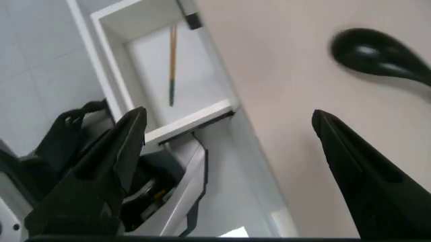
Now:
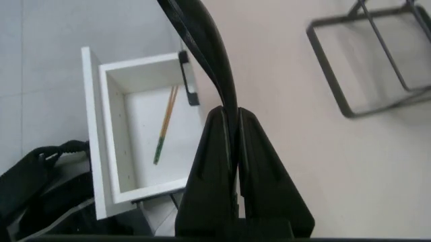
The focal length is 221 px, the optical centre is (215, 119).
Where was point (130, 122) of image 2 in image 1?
[137, 70]
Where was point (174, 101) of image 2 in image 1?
[176, 41]
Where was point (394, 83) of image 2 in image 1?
out of view
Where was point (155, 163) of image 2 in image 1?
[171, 105]
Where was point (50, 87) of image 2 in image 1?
[53, 57]
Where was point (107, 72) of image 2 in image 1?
[100, 20]
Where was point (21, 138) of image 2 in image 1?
[44, 111]
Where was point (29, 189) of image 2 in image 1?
[67, 150]
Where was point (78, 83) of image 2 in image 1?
[78, 47]
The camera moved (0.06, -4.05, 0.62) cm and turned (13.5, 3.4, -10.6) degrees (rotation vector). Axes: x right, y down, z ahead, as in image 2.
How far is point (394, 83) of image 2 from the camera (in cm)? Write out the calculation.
Match in image 1: out of view, so can't triangulate
Depth by eye ≈ 29.1 cm
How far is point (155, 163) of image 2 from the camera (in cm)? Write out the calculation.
Match in image 1: (171, 105)
Lens distortion: small
Corrected for the turn = (171, 105) rotated by (-13.5, -3.4, 10.6) degrees = (155, 148)
Parallax in y = 148 - 163 = -15 px
Pixels from centre = 148 - 119 = 29 px
Depth = (focal length × move down - pixels from centre × move ahead) / parallax = (221 × (-4.05) - 29 × 0.62) / (-15) = (-895.05 - 17.98) / (-15) = -913.03 / (-15) = 60.9 cm
